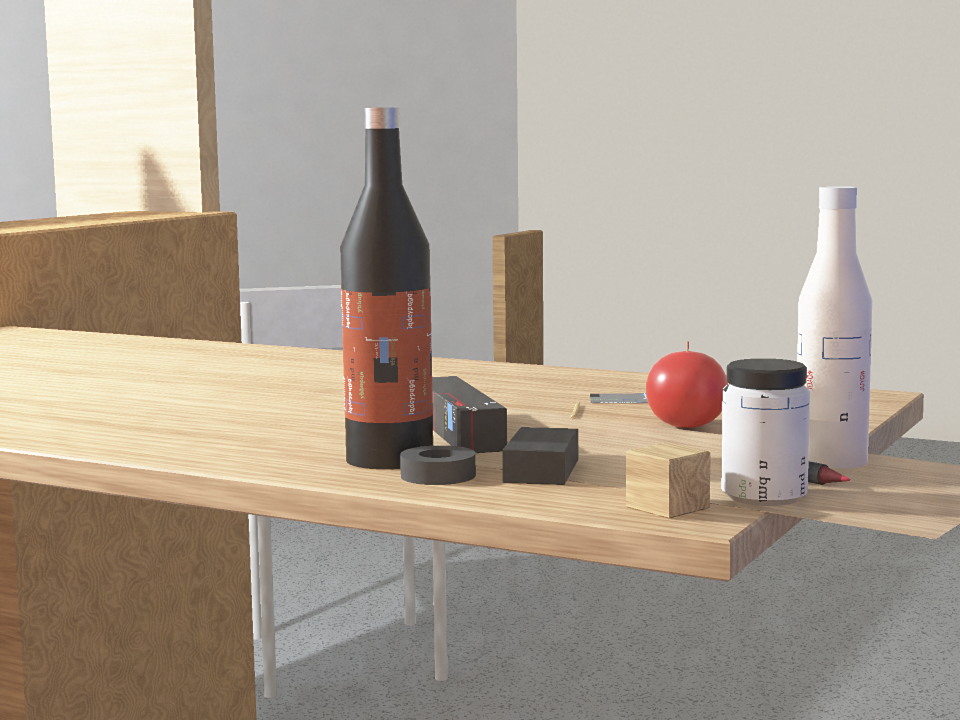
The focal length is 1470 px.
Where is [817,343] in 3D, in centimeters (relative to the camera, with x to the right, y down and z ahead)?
(27.8, -1.4, 121.5)

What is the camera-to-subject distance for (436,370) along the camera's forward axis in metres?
1.74

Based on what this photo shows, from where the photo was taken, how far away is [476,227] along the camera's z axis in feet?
20.53

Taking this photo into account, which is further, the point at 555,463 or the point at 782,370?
the point at 555,463

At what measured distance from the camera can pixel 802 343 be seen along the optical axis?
4.033ft

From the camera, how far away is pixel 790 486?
110.4cm

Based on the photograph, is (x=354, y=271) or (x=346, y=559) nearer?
(x=354, y=271)

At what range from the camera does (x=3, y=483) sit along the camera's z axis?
87.16 inches

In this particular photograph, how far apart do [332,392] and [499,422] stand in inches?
13.97

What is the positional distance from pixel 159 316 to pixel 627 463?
152.6cm

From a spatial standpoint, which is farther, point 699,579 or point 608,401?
point 699,579

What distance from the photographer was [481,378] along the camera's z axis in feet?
5.52

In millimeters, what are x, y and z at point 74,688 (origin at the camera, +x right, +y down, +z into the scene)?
(-648, 525, 2355)

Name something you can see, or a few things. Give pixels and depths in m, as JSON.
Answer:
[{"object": "box", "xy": [541, 455], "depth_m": 1.181}]

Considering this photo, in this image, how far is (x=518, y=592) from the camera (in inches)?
153.44

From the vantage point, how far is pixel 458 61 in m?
6.04

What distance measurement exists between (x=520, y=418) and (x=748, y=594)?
2556 mm

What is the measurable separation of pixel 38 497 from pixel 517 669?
55.82 inches
